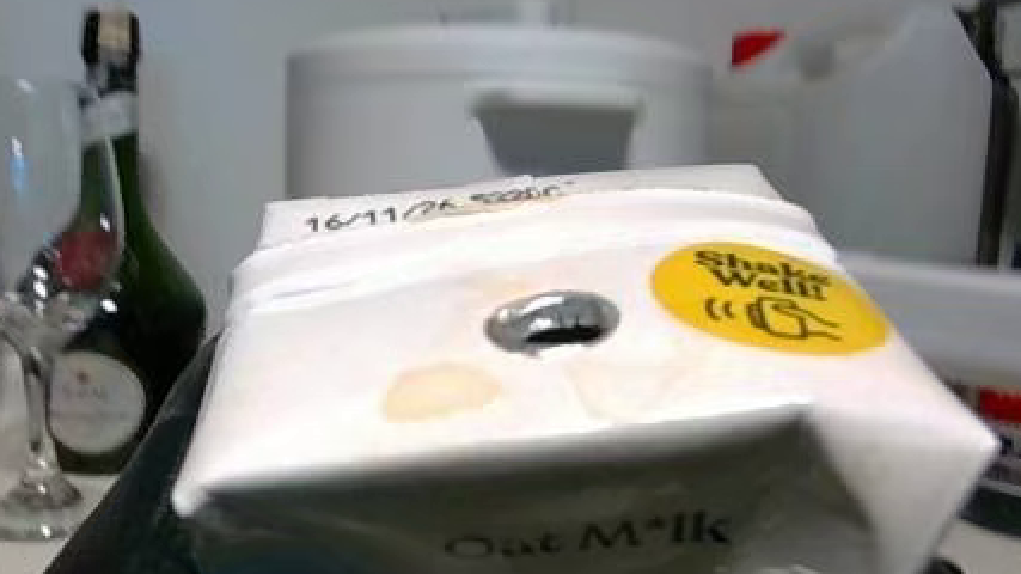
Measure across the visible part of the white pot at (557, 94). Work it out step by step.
Real span ≈ 17.4 cm
Opposite edges: (288, 118), (705, 81)
Span in the image = √((705 - 288)² + (118 - 81)²) = 419 px
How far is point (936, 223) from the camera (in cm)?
45.9
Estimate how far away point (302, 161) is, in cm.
41.6
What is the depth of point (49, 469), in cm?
44.6
